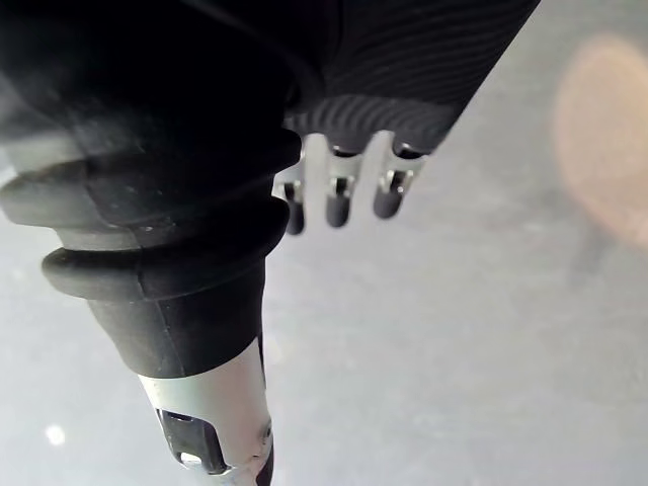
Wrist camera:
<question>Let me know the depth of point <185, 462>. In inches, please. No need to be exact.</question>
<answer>around 4 in</answer>
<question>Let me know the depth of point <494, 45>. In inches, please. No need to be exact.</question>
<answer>around 3 in</answer>
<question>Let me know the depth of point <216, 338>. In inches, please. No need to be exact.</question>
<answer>around 3 in</answer>
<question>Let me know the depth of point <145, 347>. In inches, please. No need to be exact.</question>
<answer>around 3 in</answer>
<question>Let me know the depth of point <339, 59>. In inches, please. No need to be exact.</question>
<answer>around 3 in</answer>
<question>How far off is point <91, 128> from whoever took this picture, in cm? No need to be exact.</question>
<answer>around 4 cm</answer>
